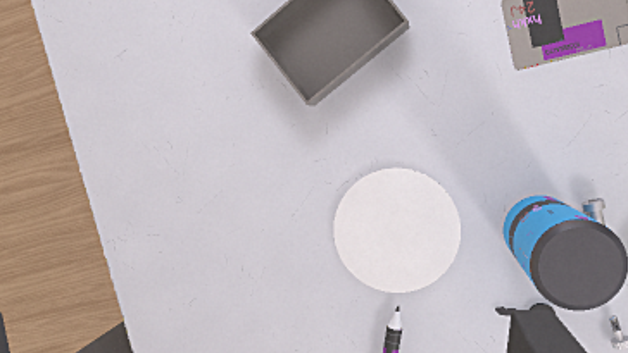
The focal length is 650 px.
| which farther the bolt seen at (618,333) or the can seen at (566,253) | bolt |
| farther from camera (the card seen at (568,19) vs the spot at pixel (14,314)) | spot at pixel (14,314) |
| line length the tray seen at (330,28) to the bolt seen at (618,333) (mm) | 316 |
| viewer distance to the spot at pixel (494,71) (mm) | 495 |
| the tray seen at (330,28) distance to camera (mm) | 509 |
